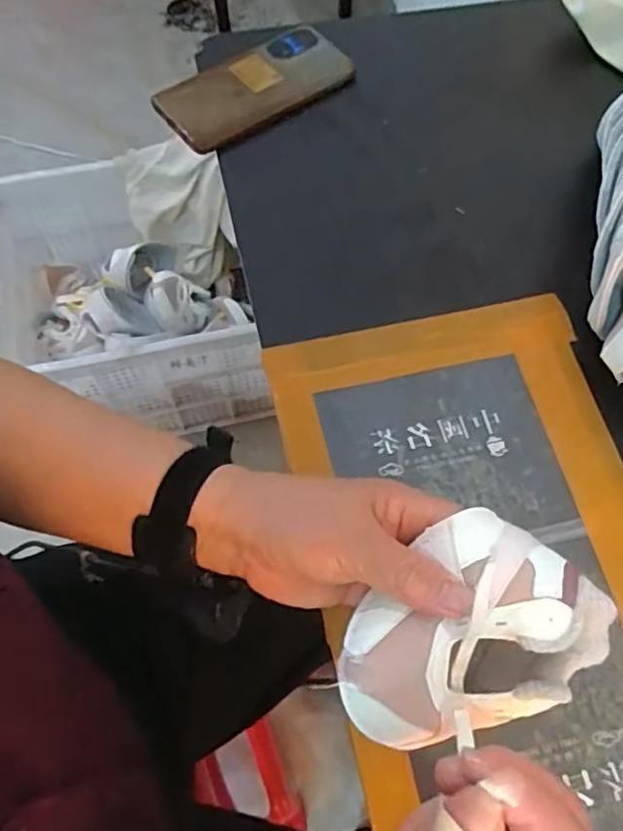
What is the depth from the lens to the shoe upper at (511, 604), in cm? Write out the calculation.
Edges: (550, 548), (380, 744)
Actual span across the view ≈ 12.5 cm
Apparent span = sqrt((550 - 380)^2 + (744 - 548)^2) = 259 px
Focal length ≈ 620 px
Depth = focal length * actual span / apparent span = 620 * 12.5 / 259 = 29.9 cm
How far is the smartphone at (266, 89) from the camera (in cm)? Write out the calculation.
Edges: (173, 131), (338, 48)
Actual span across the view ≈ 15.6 cm
Apparent span = sqrt((338 - 173)^2 + (131 - 48)^2) = 185 px
Depth = focal length * actual span / apparent span = 620 * 15.6 / 185 = 52.3 cm
